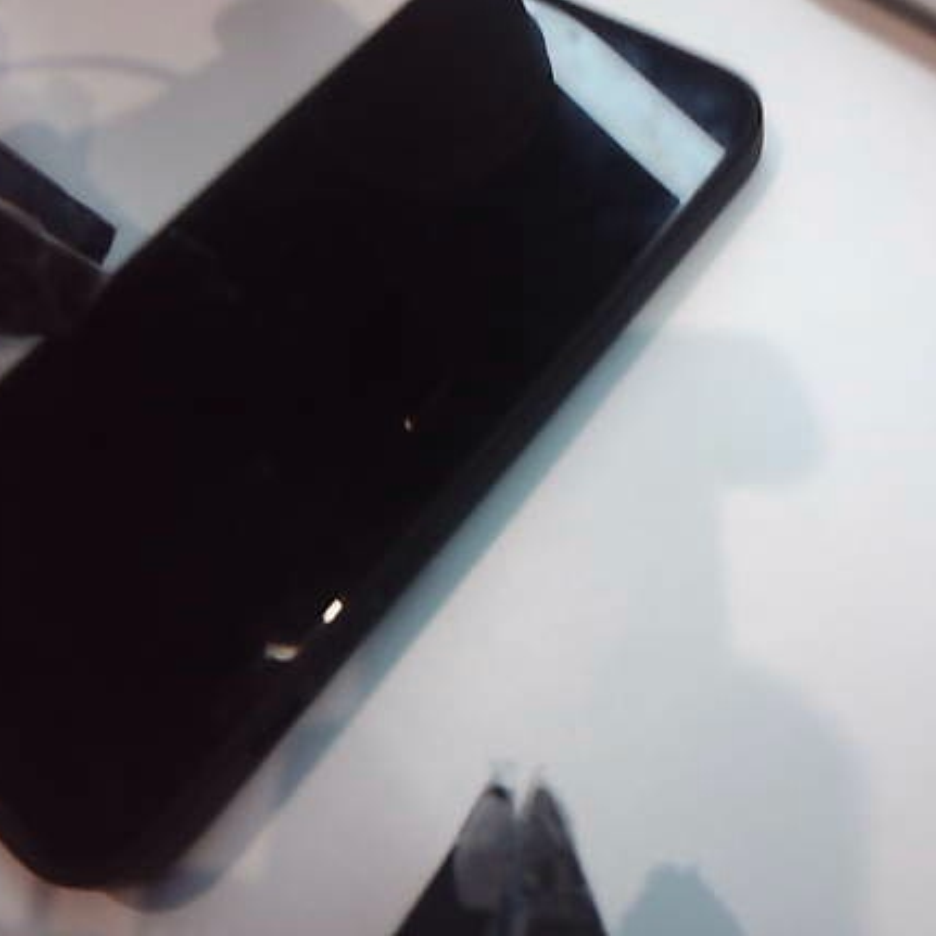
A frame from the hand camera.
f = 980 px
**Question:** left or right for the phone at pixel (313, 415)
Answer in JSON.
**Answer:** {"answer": "left"}

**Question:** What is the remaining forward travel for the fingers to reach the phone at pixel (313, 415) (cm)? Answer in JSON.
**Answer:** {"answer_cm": 6.9}

